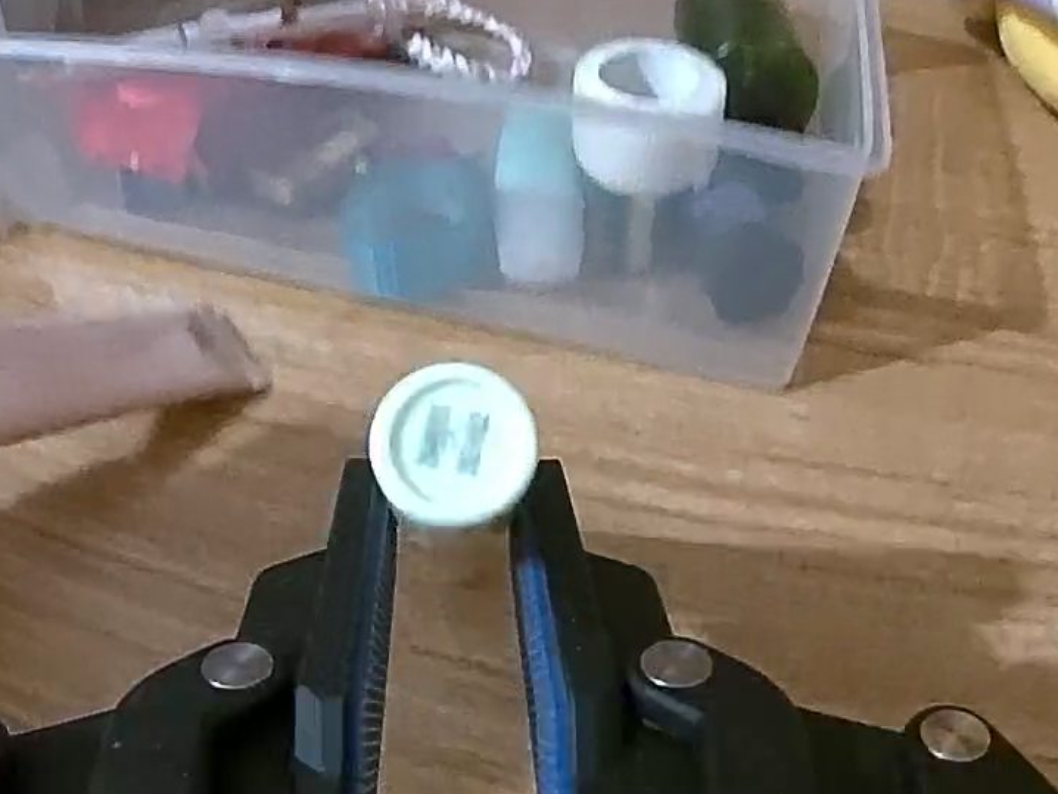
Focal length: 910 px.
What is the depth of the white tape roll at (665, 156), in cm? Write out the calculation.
Actual size ≈ 3.0 cm
Opposite edges: (573, 118), (722, 118)
Size in the image = 722 - 573 = 149 px
Distance from the camera = focal length · actual size / size in the image = 910 · 3.0 / 149 = 18.3 cm
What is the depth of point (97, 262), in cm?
27.1
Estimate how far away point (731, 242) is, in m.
0.188
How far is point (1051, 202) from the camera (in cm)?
25.8
